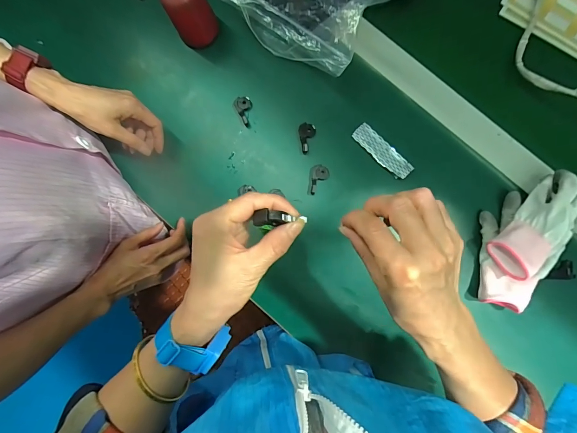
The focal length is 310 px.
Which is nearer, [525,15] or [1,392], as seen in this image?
[1,392]

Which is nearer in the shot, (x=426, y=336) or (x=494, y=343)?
(x=426, y=336)

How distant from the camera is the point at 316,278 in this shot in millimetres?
490

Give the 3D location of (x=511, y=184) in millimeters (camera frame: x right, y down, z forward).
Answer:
(332, -48, 468)

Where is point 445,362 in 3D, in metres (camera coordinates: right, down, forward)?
(0.122, 0.114, 0.245)

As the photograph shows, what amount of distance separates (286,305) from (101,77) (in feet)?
1.533

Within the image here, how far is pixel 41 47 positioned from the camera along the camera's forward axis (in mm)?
505

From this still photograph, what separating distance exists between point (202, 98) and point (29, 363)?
1.359 feet

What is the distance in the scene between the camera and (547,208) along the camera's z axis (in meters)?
0.414

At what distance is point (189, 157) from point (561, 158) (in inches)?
26.95

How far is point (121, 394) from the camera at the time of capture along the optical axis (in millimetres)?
254

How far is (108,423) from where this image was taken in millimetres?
241

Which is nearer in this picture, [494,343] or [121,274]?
[121,274]

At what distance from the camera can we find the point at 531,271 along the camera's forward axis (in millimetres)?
410

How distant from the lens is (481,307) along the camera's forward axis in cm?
46.9

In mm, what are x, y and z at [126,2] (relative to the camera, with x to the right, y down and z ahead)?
(-265, -350, 514)

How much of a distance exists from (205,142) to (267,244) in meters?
0.327

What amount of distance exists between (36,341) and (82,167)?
0.205 metres

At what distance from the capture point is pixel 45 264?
0.345 m

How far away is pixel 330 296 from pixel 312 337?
0.072 metres

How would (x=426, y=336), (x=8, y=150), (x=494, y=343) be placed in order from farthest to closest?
(x=494, y=343) > (x=8, y=150) > (x=426, y=336)

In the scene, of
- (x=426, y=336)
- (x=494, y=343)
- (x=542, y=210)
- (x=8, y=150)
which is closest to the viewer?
(x=426, y=336)

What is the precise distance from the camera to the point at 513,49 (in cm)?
49.4
